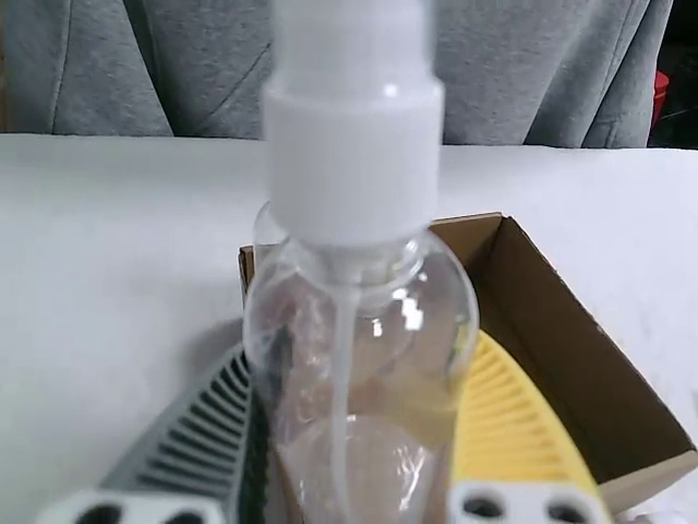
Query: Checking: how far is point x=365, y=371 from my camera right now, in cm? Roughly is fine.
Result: It's 12 centimetres away.
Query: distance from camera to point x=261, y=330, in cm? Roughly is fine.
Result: About 13 centimetres from the camera.
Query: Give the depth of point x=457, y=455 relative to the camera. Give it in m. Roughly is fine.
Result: 0.12 metres or so.
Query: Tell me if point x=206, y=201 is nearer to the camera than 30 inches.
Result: yes
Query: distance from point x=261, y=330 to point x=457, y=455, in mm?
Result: Roughly 59 millimetres.
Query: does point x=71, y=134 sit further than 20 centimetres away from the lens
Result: yes
